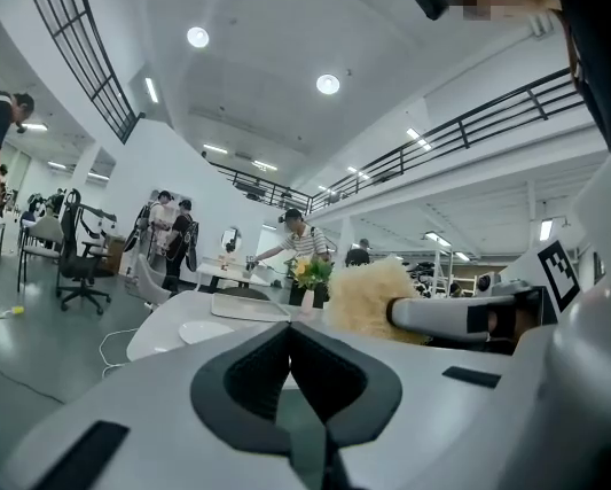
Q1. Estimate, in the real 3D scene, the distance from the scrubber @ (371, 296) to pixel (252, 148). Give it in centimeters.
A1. 694.0 cm

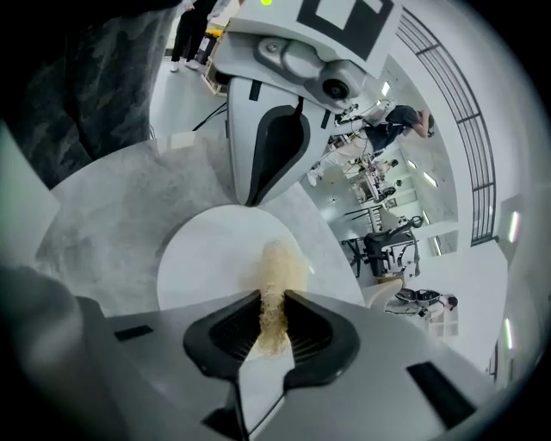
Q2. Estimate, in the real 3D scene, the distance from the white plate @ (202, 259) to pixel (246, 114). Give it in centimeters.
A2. 11.5 cm

